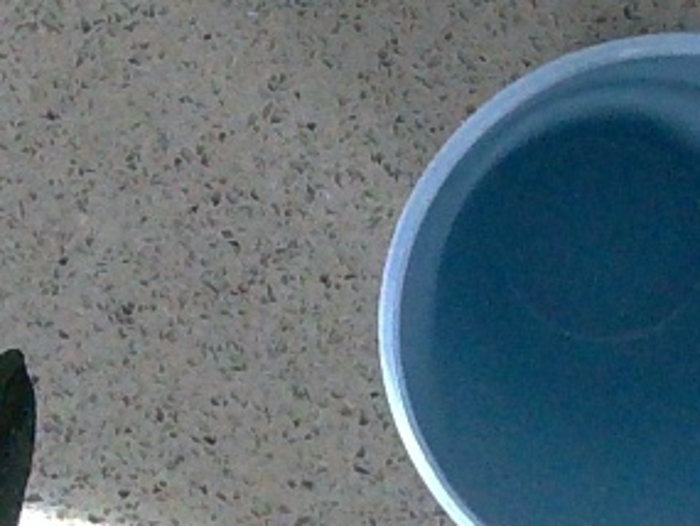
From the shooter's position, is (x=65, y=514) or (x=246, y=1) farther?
(x=65, y=514)

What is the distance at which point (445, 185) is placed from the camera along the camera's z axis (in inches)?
5.17

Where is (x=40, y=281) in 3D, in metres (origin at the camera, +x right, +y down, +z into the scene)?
(-0.078, 0.004, 0.248)

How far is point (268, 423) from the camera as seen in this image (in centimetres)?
24.3

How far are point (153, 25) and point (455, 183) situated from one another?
0.127m

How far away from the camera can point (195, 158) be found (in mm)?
239

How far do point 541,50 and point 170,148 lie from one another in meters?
0.092

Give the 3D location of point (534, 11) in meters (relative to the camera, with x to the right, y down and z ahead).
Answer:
(0.043, -0.059, 0.225)

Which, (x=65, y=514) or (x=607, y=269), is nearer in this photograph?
(x=607, y=269)

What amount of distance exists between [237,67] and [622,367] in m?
0.113

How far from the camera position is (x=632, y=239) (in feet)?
0.739

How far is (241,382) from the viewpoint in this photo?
0.243 meters

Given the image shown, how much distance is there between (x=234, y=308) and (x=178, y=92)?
55 mm

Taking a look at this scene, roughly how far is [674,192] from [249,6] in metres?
0.109

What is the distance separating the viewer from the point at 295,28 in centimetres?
23.3

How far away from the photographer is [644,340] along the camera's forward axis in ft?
0.736

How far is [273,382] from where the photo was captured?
9.53 inches

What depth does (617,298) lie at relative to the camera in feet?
0.744

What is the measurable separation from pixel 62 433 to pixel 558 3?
0.162 meters

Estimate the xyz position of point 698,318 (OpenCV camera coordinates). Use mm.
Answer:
(77, 12, 220)
